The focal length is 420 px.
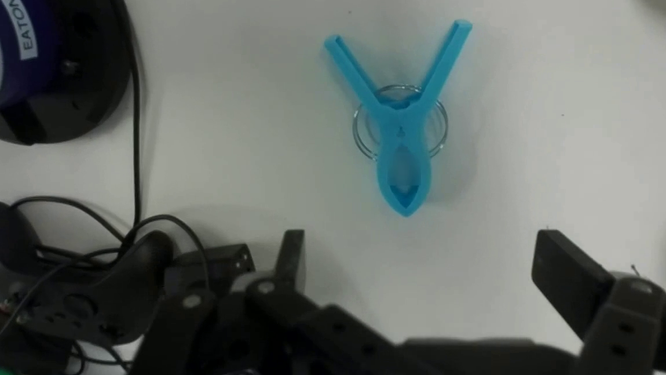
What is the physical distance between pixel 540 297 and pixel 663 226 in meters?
0.095

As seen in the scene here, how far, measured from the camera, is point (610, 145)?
0.876 feet

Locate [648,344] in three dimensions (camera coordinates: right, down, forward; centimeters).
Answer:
(6.4, 3.2, 8.6)

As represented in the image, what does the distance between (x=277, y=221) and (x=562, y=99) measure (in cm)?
20.9

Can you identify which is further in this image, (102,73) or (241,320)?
(102,73)

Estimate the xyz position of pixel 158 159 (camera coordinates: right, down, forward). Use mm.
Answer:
(-127, -21, 310)

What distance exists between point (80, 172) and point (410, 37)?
0.259 metres

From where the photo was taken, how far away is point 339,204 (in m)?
0.310

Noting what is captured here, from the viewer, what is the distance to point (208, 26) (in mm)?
262

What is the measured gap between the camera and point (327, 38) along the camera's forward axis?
0.841 feet

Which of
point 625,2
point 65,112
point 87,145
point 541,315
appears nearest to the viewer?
point 625,2

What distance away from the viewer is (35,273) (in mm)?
319

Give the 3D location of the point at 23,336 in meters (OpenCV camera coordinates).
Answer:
(-0.262, 0.126, 0.360)

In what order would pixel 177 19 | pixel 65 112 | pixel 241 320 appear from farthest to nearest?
pixel 65 112 > pixel 177 19 > pixel 241 320

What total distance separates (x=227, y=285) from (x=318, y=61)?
0.166 metres

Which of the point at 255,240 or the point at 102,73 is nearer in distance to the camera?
the point at 102,73

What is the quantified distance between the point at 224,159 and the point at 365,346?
23.9 cm

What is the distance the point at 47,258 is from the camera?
0.341m

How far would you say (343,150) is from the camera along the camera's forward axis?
289 mm

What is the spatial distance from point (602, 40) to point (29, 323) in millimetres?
446

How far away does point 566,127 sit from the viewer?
0.869 ft

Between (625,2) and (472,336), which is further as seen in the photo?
(472,336)

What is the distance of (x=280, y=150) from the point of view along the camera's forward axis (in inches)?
11.61
